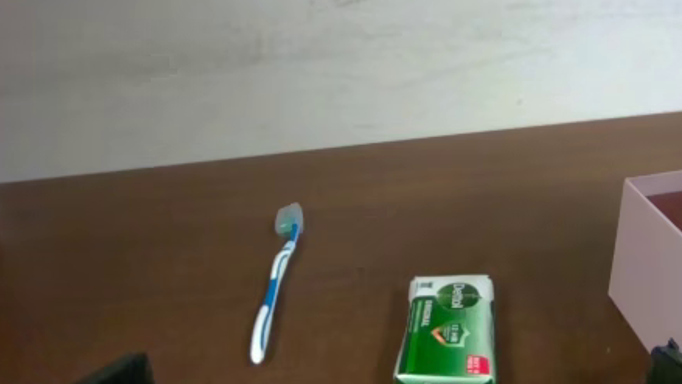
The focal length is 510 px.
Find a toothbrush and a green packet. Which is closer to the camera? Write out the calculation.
Toothbrush: pixel (289, 223), depth ≈ 46.2 cm
Green packet: pixel (445, 367), depth ≈ 27.9 cm
Comparison: 27.9 < 46.2
Closer to the camera: green packet
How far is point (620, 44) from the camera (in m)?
0.57
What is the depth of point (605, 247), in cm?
39.8
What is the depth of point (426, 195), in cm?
50.3
